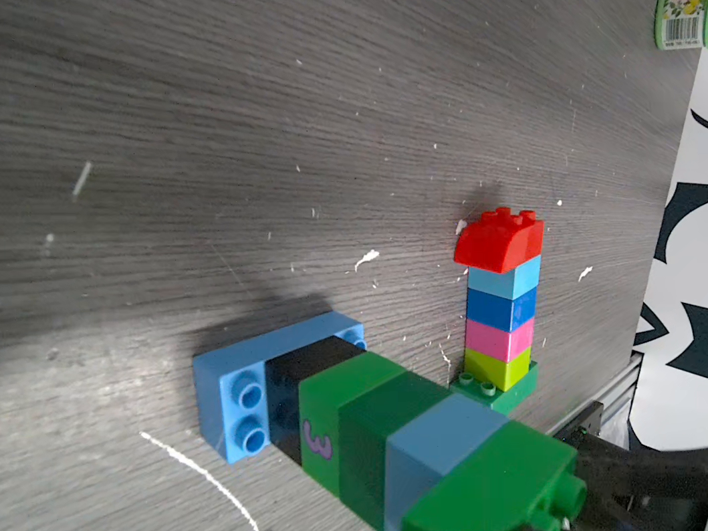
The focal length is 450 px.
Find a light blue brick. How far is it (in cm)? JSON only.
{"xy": [511, 283], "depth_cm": 25.1}
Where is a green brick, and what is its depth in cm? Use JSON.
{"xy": [373, 417], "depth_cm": 12.1}
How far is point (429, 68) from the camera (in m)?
0.205
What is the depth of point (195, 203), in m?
0.140
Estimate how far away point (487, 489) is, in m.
0.096
